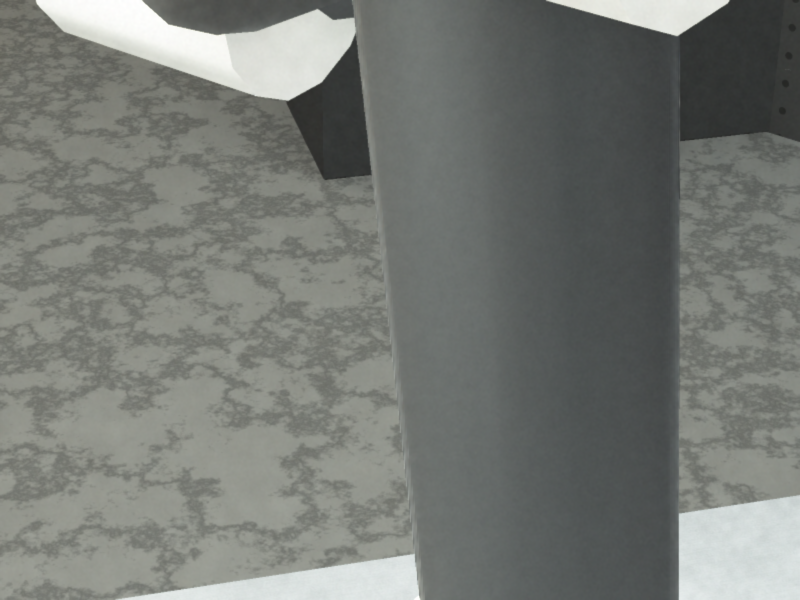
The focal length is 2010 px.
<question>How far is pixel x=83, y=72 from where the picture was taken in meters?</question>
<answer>3.3</answer>
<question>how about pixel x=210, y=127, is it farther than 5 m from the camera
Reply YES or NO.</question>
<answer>NO</answer>
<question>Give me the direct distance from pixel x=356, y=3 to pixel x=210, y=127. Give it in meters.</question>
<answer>2.8</answer>
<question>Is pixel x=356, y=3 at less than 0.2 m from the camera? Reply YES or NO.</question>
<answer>NO</answer>
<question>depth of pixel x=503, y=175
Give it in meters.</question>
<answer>0.3</answer>
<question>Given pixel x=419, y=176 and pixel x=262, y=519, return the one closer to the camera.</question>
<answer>pixel x=419, y=176</answer>
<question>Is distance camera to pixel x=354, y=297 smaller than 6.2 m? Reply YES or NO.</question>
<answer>YES</answer>
